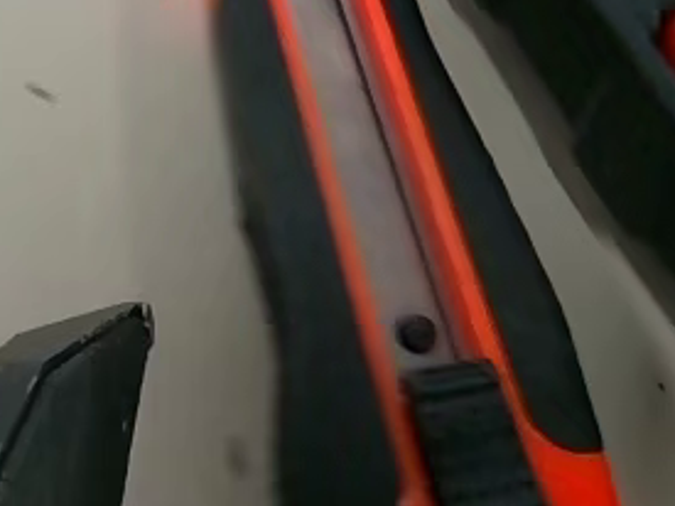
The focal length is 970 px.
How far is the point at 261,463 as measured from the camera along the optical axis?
11.2cm

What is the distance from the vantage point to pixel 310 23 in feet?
0.447

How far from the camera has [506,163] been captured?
0.464 ft

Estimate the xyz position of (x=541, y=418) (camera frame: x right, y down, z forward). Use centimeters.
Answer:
(2.3, 1.9, 10.8)

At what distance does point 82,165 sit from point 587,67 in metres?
0.070

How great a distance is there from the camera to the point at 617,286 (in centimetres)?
13.3

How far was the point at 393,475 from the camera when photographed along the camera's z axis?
0.101 meters

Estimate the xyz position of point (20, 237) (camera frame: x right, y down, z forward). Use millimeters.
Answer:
(-39, -2, 121)

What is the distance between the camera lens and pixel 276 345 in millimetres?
111

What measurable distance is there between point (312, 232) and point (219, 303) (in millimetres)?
15

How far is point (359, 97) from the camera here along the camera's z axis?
0.131 meters

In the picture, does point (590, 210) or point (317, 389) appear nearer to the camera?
point (317, 389)

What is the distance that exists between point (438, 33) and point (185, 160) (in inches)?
1.88

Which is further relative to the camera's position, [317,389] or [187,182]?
[187,182]

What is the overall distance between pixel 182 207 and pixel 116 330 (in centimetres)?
3.0

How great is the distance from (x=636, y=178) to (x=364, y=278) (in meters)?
0.045

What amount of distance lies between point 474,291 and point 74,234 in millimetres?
50

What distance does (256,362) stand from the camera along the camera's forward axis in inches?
4.65

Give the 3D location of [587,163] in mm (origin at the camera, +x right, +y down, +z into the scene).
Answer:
(37, -13, 141)

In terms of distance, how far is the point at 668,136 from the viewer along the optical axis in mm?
127
